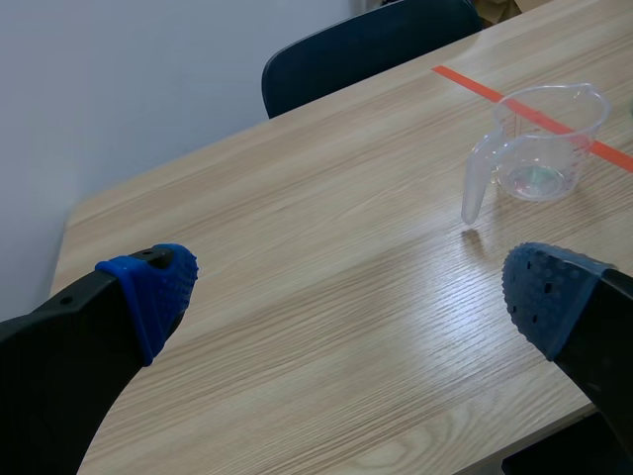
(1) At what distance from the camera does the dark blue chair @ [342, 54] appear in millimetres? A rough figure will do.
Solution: 713
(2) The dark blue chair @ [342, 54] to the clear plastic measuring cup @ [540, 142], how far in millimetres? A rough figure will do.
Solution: 478
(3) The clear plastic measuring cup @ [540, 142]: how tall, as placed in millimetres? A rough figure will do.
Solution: 89
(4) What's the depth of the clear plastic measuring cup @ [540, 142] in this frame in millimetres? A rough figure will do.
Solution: 343
